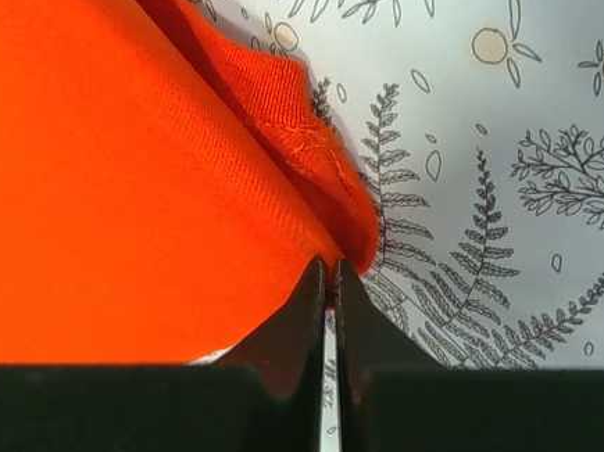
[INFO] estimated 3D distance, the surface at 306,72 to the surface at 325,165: 3 cm.
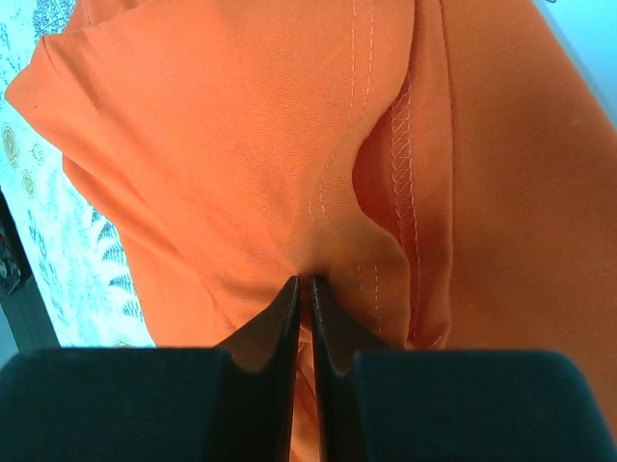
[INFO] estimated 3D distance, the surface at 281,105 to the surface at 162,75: 7 cm.
